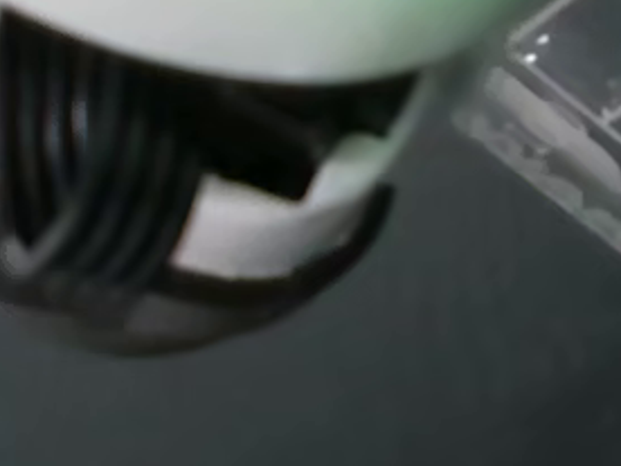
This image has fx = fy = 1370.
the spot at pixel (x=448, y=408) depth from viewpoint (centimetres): 19.4
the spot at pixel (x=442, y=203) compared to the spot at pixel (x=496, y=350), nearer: spot at pixel (x=496, y=350)
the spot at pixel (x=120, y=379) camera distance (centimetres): 29.2
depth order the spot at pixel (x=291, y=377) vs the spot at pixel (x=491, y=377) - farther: spot at pixel (x=291, y=377)
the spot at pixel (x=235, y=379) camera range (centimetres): 25.1
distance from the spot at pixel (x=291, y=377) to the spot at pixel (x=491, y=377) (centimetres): 5.3
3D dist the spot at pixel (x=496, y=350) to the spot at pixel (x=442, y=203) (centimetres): 4.5
